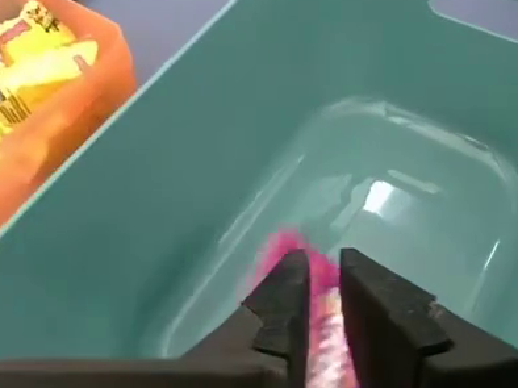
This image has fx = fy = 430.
In the camera image, with column numbers increasing rightward, does the yellow packet at <30, 33> have a larger or smaller column number than the gripper?
[A] smaller
[B] larger
=> [A] smaller
In a list sorted by decreasing x-coordinate, would an object exactly at the image centre come before or after the yellow packet at <30, 33>?
[A] before
[B] after
=> [A] before
